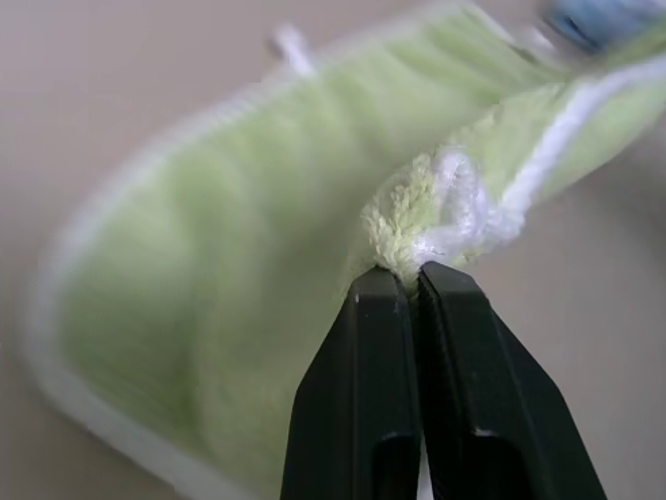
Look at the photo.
- Looking at this photo, what's the depth of the point at (180, 294)?
- 18.5 cm
- How much farther off is the point at (160, 310) than the point at (466, 397)?
- 11.8 cm
- What's the camera-distance offset of the point at (341, 157) beyond the point at (353, 321)?
- 17.6 cm
